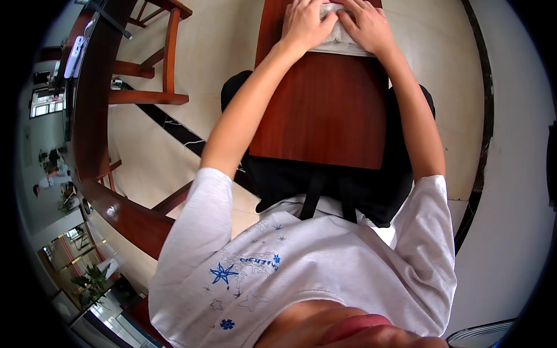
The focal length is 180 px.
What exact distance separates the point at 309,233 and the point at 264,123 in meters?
0.241

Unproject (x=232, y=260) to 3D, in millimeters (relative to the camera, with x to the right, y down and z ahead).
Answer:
(-81, 134, 223)

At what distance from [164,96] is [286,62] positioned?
2.627 ft

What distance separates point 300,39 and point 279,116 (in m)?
0.163

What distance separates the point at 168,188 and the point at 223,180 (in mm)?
1081

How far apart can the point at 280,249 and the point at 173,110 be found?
1.060m

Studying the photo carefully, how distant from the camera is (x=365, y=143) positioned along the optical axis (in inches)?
13.20

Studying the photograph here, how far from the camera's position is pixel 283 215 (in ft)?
1.299

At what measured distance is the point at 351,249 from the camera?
248mm

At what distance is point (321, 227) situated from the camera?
1.140ft

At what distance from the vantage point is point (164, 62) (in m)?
0.666

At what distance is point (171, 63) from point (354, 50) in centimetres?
91.5

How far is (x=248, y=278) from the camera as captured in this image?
19.9 centimetres

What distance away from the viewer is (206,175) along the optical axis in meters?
0.261

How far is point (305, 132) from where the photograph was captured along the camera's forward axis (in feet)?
1.164

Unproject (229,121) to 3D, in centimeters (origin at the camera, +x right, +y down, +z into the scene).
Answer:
(-9.9, -7.4, 27.8)

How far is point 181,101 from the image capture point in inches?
32.81

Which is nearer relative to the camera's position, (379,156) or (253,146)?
(379,156)

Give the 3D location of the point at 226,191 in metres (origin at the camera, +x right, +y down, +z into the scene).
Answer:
(-0.100, 0.039, 0.271)
